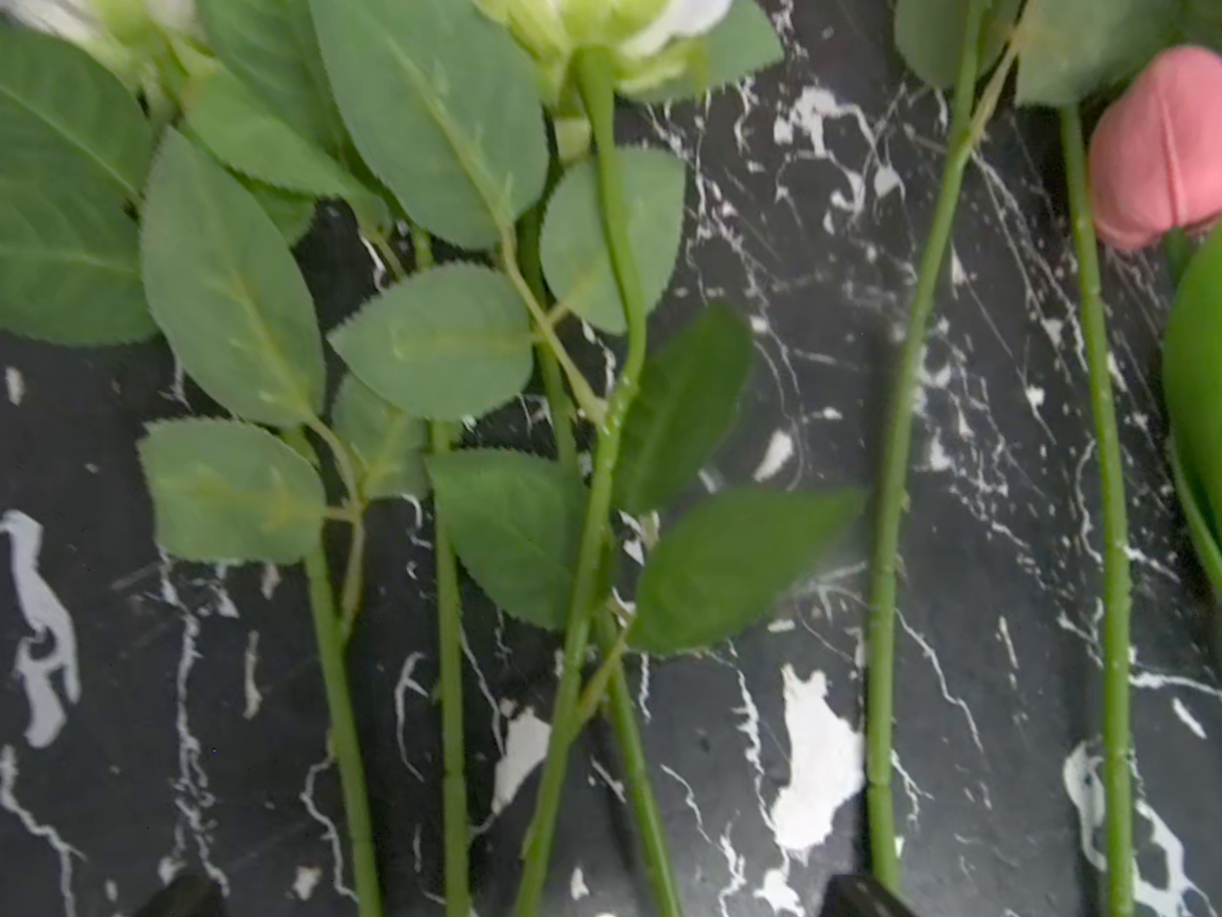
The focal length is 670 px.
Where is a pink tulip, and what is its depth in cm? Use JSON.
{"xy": [1169, 145], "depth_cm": 17.6}
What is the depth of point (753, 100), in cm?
20.3
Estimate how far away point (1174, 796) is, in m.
0.173
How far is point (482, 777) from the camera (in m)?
0.160
